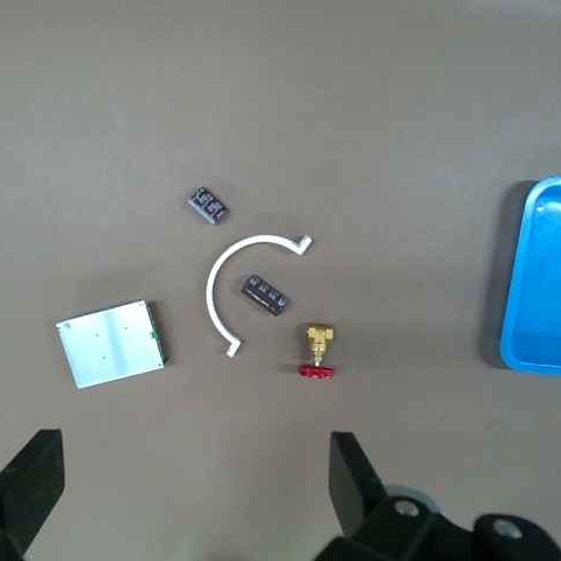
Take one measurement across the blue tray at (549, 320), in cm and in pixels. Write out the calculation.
Actual span ~ 25.8 cm
Edges: (547, 179), (547, 373)
Span in the image = 373 - 179 = 194 px
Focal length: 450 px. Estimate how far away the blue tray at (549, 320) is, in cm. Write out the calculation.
Depth = focal length * actual span / span in the image = 450 * 25.8 / 194 = 59.8 cm
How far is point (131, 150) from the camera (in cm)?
62.3
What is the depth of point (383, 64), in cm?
59.7
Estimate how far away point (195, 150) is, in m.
0.620
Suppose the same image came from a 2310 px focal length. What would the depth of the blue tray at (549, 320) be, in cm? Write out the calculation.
Depth = focal length * actual span / span in the image = 2310 * 25.8 / 194 = 307.2 cm
